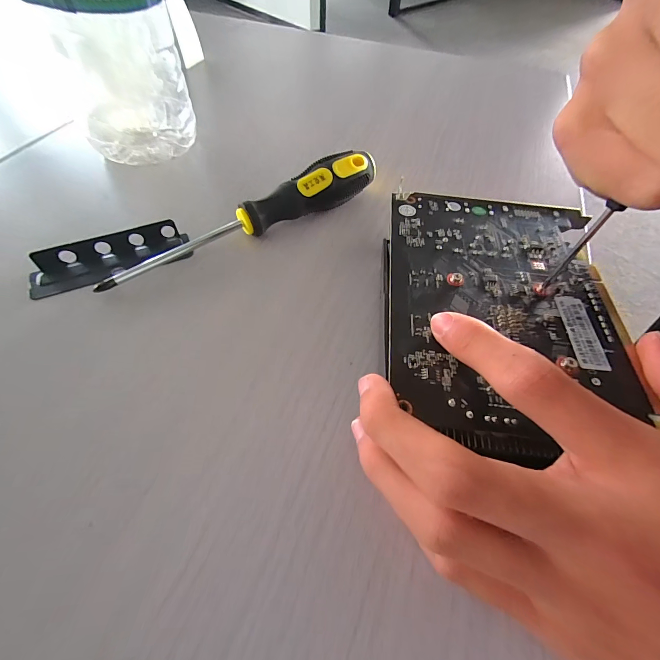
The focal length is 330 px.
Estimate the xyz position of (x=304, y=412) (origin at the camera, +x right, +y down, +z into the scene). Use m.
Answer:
(-0.012, 0.039, 0.156)

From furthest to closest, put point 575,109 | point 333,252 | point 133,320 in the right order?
point 333,252
point 133,320
point 575,109

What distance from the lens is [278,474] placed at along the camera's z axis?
0.459 ft

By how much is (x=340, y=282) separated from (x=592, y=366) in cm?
13.1

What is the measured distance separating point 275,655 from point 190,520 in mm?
54

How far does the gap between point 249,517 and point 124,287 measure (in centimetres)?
14.9

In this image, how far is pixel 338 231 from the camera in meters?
0.24

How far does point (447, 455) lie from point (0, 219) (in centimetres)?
38.2

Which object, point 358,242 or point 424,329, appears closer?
point 424,329

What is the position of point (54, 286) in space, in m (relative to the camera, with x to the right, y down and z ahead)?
(-0.166, -0.026, 0.200)

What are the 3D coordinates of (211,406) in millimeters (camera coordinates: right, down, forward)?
(-56, 36, 157)

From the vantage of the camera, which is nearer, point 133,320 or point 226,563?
point 226,563

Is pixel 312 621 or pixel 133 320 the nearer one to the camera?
pixel 312 621

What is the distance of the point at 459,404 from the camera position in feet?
0.42

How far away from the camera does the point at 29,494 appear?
136 mm

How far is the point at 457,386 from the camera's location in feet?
0.44

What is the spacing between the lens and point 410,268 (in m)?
0.17

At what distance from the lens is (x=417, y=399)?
5.11 inches

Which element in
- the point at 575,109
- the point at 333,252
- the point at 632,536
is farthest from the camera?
the point at 333,252

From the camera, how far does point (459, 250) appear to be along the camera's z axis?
0.587 ft

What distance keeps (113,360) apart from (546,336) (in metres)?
0.21

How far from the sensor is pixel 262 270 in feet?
0.69

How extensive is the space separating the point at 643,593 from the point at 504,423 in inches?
2.12
